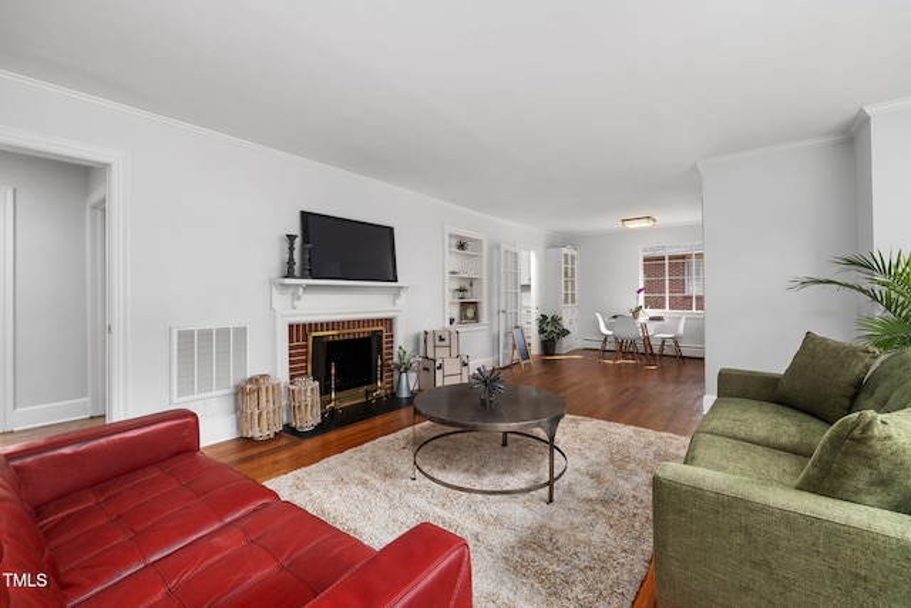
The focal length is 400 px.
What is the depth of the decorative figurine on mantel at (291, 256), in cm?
352.5
